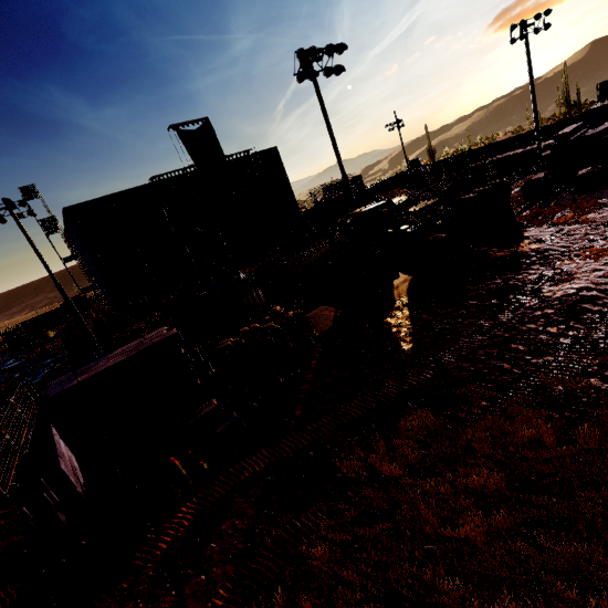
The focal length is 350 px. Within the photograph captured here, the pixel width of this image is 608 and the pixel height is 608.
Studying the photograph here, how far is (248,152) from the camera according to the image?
42545mm

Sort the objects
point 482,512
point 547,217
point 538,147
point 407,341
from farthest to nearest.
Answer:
point 538,147 → point 547,217 → point 407,341 → point 482,512

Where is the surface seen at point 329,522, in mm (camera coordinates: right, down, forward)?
(515, 4157, 6529)

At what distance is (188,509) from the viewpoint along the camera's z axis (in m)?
8.36

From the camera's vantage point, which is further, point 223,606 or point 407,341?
point 407,341

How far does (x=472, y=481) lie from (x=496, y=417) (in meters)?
1.74

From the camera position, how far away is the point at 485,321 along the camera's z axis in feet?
37.0

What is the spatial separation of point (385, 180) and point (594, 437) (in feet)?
217

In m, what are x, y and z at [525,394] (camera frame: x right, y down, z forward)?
(5.04, 2.05, 7.69)

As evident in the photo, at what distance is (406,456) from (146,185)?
3806 cm

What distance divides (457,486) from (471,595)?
72.7 inches

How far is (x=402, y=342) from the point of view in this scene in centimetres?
1207

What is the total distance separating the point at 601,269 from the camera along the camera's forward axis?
11.5 m

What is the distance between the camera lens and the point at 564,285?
37.6ft

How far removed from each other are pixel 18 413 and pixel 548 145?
65.4m

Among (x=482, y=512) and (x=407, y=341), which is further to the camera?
(x=407, y=341)

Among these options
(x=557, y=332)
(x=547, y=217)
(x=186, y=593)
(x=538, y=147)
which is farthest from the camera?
(x=538, y=147)

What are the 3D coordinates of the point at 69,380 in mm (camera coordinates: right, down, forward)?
(-7255, 2419, 11289)

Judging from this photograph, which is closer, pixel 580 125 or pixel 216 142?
pixel 580 125

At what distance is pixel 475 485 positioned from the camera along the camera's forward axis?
6.04 metres

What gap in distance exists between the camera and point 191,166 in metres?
37.7

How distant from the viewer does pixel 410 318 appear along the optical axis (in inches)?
533

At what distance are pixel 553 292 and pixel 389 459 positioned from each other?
8489 millimetres
